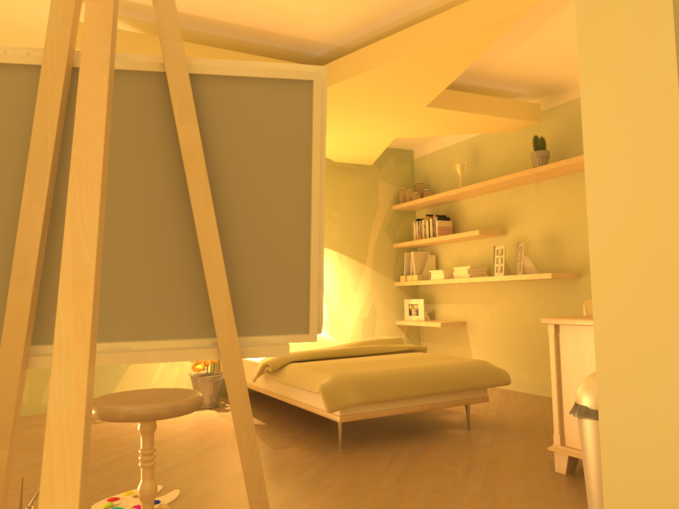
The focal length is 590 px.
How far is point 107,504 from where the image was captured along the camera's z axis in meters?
2.46

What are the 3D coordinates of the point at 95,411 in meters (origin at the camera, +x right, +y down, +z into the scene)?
(-0.72, 0.46, 1.74)

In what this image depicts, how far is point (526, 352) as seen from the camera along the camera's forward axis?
490 centimetres

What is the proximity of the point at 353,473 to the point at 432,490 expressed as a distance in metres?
0.43

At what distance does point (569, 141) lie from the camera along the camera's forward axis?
452 cm

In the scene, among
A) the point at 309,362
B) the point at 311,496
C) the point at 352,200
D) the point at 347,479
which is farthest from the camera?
the point at 352,200

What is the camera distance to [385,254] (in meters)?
6.10

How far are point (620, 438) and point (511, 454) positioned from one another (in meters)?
1.28

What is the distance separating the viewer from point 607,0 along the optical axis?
1931mm

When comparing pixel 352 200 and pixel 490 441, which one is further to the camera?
pixel 352 200

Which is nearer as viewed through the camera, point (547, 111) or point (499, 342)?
point (547, 111)

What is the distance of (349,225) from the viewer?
592cm

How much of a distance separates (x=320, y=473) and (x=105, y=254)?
181 centimetres

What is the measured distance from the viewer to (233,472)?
9.49ft

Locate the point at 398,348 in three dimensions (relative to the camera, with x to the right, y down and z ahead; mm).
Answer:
(429, 679, 4253)

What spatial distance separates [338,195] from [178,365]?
223cm

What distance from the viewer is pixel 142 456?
1.84 m

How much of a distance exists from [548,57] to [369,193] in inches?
98.0

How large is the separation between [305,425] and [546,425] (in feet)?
5.07

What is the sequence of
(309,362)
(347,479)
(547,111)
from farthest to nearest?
(547,111), (309,362), (347,479)

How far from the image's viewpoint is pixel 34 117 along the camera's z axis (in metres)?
1.29

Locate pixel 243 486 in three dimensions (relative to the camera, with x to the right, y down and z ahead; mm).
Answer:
(-436, 1053, 2673)

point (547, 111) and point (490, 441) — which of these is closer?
point (490, 441)
